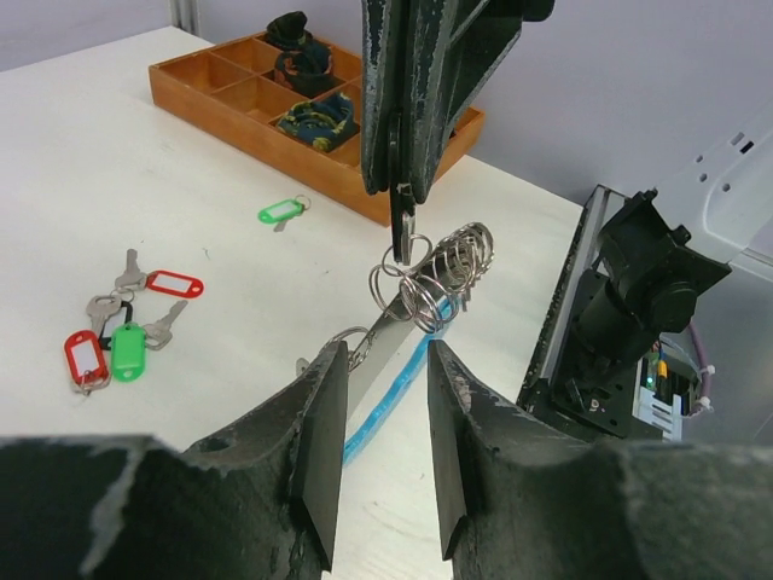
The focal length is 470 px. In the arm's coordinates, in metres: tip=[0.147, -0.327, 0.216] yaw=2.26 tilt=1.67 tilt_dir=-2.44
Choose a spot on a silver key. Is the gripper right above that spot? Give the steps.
Silver key: pixel (157, 331)
Where the gripper would land: (327, 553)
Gap right in the picture ≈ -0.147 m
Gap up in the picture ≈ 0.148 m
Picture right, in the arm's axes = (cos(yaw), sin(yaw)) = (cos(2.26), sin(2.26)) = (-0.636, 0.772)
Picture up, in the arm's axes = (-sin(yaw), cos(yaw)) = (-0.772, -0.636)
Move = gap right × picture right + gap up × picture up = -0.147 × (-0.636, 0.772) + 0.148 × (-0.772, -0.636) = (-0.021, -0.208) m
Goal = tip + move = (0.147, -0.327) + (-0.021, -0.208) = (0.126, -0.535) m
Length of the move = √((-0.021)² + (-0.208)²) = 0.209 m
Lined up (within 0.02 m)? 0.209 ≥ 0.02, so no
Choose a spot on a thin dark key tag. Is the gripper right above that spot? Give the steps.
Thin dark key tag: pixel (122, 317)
Where the gripper would land: (327, 553)
Gap right in the picture ≈ -0.177 m
Gap up in the picture ≈ 0.158 m
Picture right, in the arm's axes = (cos(yaw), sin(yaw)) = (cos(2.26), sin(2.26)) = (-0.636, 0.772)
Picture up, in the arm's axes = (-sin(yaw), cos(yaw)) = (-0.772, -0.636)
Move = gap right × picture right + gap up × picture up = -0.177 × (-0.636, 0.772) + 0.158 × (-0.772, -0.636) = (-0.009, -0.237) m
Goal = tip + move = (0.147, -0.327) + (-0.009, -0.237) = (0.138, -0.564) m
Length of the move = √((-0.009)² + (-0.237)²) = 0.237 m
Lined up (within 0.02 m)? 0.237 ≥ 0.02, so no
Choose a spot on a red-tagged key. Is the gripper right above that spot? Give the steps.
Red-tagged key: pixel (162, 280)
Where the gripper would land: (327, 553)
Gap right in the picture ≈ -0.161 m
Gap up in the picture ≈ 0.203 m
Picture right, in the arm's axes = (cos(yaw), sin(yaw)) = (cos(2.26), sin(2.26)) = (-0.636, 0.772)
Picture up, in the arm's axes = (-sin(yaw), cos(yaw)) = (-0.772, -0.636)
Move = gap right × picture right + gap up × picture up = -0.161 × (-0.636, 0.772) + 0.203 × (-0.772, -0.636) = (-0.054, -0.253) m
Goal = tip + move = (0.147, -0.327) + (-0.054, -0.253) = (0.093, -0.580) m
Length of the move = √((-0.054)² + (-0.253)²) = 0.259 m
Lined up (within 0.02 m)? 0.259 ≥ 0.02, so no
